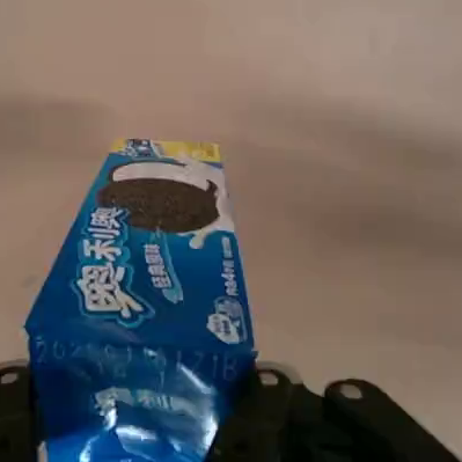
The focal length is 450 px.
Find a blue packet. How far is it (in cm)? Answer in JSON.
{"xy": [139, 325], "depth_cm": 11.4}
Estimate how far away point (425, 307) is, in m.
0.465
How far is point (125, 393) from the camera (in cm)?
10.9
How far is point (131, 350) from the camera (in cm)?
10.8
